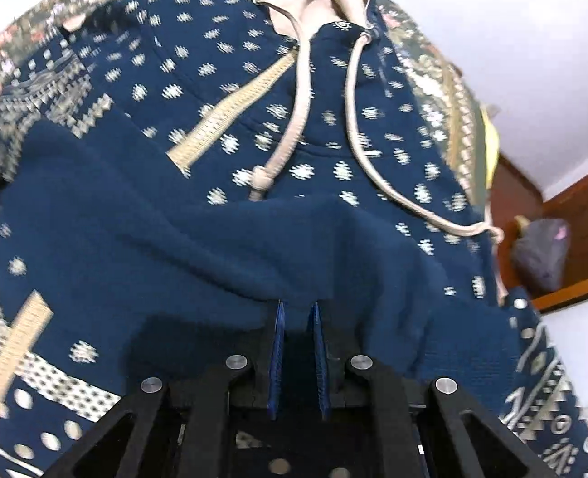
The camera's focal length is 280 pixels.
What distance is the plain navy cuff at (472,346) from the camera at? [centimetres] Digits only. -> 10.5
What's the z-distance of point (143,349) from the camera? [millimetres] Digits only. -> 95
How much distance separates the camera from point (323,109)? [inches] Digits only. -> 6.0
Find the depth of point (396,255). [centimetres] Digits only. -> 12.2
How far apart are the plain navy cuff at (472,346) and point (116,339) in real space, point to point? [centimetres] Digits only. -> 15.7
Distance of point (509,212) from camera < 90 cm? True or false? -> False.
